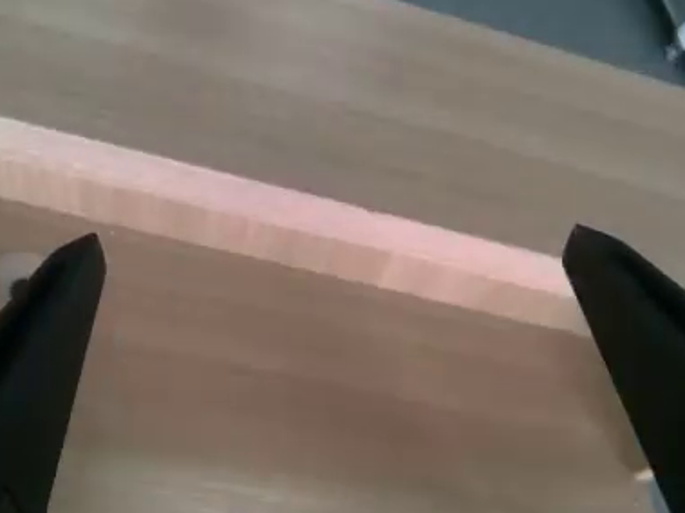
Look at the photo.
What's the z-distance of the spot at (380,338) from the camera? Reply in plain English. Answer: The camera is separated from the spot at (380,338) by 525 millimeters.
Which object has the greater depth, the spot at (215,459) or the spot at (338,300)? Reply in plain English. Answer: From the camera's viewpoint, the farther of the spot at (215,459) and the spot at (338,300) is the spot at (338,300).
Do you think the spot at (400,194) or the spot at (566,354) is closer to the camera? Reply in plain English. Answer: Looking at the spot at (400,194) and the spot at (566,354), the camera sits closer to the spot at (400,194).
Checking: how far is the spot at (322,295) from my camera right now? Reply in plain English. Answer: Looking through the camera, the spot at (322,295) is about 529 millimeters away.
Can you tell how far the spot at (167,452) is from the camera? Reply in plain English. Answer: The depth at the spot at (167,452) is 413 millimeters.
